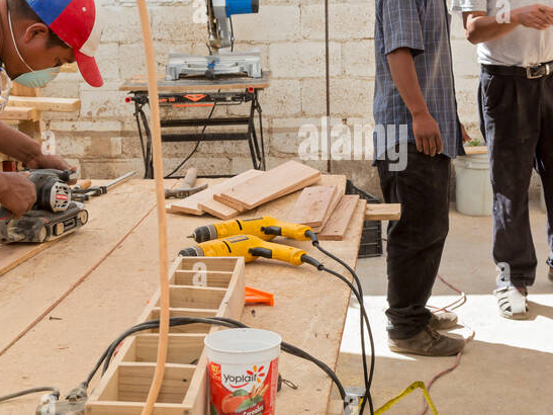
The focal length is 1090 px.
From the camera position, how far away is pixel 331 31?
7.70m

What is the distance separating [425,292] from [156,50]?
3647 millimetres

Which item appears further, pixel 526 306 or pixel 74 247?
pixel 526 306

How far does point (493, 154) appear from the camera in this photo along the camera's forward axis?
5.05m

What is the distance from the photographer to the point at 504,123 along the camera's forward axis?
4968 millimetres

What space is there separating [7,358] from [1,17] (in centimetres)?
98

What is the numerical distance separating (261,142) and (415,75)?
323 centimetres

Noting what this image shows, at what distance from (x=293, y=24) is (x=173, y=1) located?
86 cm

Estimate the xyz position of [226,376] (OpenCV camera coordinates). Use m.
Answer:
(-0.09, 0.30, 1.94)

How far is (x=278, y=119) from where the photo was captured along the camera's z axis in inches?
309

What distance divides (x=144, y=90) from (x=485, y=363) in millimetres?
3355

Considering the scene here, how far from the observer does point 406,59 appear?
14.1ft

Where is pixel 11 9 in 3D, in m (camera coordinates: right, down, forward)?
(-0.69, -0.52, 2.89)

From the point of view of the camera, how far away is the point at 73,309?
2.70 metres

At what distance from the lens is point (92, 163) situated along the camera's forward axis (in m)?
8.05

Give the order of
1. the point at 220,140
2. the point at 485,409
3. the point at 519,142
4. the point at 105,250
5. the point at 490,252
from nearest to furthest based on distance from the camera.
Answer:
1. the point at 105,250
2. the point at 485,409
3. the point at 519,142
4. the point at 490,252
5. the point at 220,140

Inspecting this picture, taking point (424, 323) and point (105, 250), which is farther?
point (424, 323)

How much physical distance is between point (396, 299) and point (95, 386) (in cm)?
264

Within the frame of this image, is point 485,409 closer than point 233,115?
Yes

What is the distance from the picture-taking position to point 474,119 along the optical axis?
25.5 ft

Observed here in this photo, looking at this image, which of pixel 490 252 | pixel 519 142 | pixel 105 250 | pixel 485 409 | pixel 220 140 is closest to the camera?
pixel 105 250

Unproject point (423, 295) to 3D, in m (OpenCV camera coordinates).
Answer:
(0.62, 0.37, 4.58)

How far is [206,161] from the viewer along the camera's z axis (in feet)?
26.0
